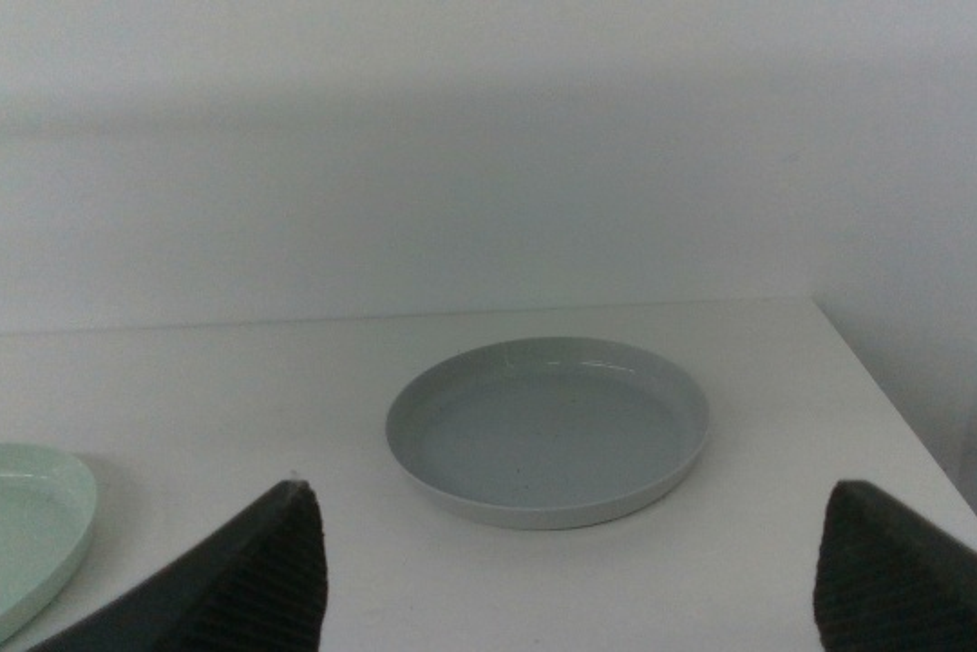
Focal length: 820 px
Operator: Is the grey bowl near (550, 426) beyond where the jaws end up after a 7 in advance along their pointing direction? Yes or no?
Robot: yes
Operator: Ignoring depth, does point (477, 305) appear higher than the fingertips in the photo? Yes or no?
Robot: yes
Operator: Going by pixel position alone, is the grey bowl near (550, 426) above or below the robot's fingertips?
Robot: above
